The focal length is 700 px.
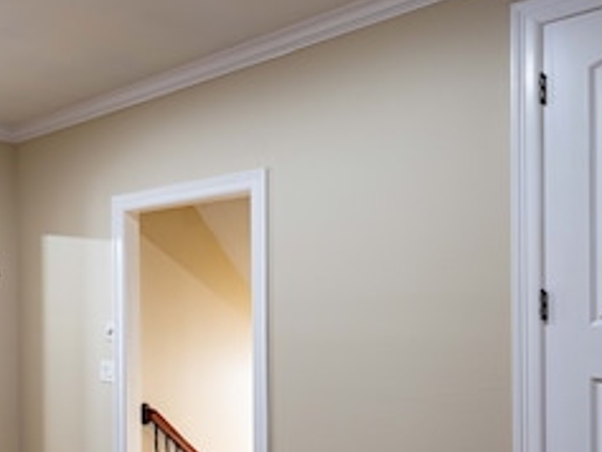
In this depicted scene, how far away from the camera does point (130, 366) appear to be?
3.76 metres

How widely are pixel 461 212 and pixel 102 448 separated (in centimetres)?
242

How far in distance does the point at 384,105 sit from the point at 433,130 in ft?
0.77

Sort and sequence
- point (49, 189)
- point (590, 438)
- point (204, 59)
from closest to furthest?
point (590, 438) < point (204, 59) < point (49, 189)

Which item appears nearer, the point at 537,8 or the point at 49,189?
the point at 537,8

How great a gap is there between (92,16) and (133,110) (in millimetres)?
1000

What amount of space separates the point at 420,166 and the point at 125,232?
5.77 ft

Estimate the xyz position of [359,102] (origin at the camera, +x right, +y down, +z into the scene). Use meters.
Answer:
(0.21, -0.48, 2.98)

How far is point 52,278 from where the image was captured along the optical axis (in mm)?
4189

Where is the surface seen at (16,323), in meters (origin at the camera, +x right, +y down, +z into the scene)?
(-1.88, 0.64, 4.36)

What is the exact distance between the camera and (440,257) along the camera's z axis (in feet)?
8.90

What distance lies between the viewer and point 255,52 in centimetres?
328

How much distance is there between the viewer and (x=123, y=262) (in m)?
3.81

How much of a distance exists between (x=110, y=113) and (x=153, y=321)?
199 centimetres

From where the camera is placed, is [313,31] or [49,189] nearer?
[313,31]

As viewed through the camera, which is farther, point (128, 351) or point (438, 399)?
point (128, 351)

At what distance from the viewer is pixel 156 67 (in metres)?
3.49

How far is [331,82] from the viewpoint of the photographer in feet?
10.1

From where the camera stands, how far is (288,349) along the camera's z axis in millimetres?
3078

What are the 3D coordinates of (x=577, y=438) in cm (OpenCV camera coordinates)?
(86, 69, 239)

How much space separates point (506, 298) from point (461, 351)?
0.25 m

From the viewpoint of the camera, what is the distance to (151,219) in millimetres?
5272

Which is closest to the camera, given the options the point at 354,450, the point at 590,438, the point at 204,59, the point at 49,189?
the point at 590,438
